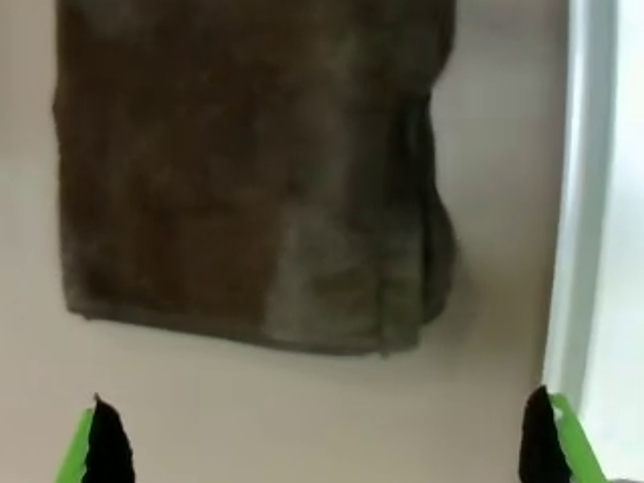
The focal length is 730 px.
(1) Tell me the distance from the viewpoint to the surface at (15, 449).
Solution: 354 mm
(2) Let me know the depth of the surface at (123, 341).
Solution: 317 mm
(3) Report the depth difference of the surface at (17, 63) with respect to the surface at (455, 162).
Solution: 45 mm
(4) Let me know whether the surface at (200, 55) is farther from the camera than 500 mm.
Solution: nope
